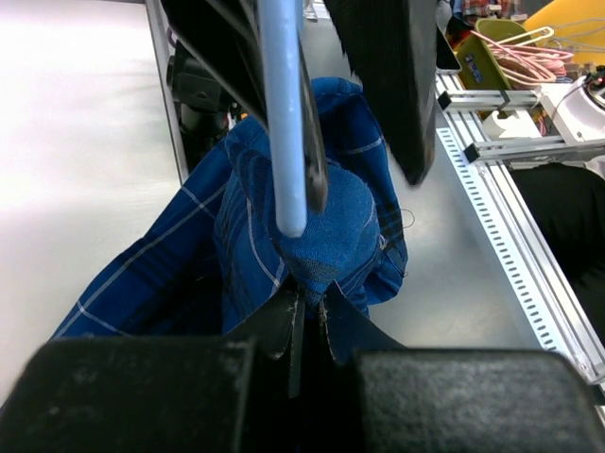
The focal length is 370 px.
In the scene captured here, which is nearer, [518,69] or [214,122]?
[214,122]

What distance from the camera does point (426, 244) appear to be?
575mm

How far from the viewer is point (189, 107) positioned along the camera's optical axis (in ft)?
1.517

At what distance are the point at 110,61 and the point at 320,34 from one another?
1.248ft

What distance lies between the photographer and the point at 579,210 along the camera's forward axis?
2.527ft

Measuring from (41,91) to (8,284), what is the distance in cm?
26.6

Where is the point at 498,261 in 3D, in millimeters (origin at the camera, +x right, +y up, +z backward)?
(317, -58, -608)

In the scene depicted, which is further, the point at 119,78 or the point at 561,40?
the point at 561,40

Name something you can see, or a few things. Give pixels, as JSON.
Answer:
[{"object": "hanger", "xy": [284, 113]}]

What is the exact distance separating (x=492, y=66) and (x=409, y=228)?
3.342 feet

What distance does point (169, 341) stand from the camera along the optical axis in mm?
35

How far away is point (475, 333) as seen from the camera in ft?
1.753

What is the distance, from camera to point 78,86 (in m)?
0.506

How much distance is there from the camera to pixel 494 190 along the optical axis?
0.678 metres

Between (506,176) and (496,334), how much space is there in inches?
12.49

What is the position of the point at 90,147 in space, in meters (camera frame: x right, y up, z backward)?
(-0.282, 0.103, -0.475)

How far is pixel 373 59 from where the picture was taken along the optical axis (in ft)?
0.256

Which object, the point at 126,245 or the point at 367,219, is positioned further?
the point at 126,245
